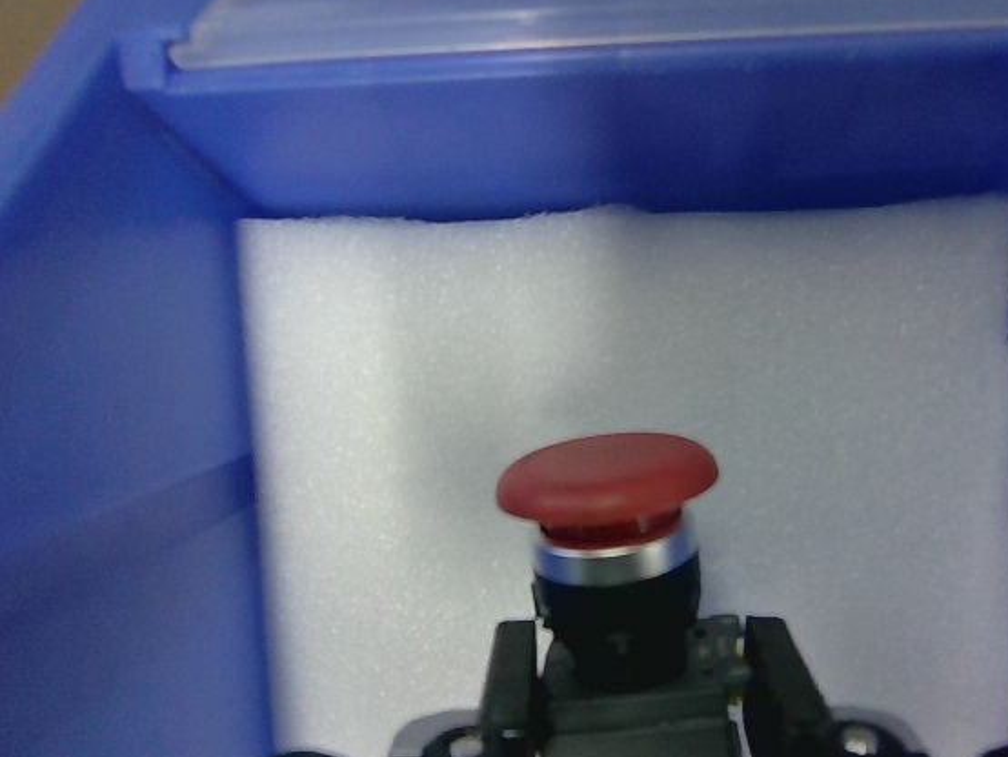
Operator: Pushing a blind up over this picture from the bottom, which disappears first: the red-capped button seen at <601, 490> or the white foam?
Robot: the red-capped button
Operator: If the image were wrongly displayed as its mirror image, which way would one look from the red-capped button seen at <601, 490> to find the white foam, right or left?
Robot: left
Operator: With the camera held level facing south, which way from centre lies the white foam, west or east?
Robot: west
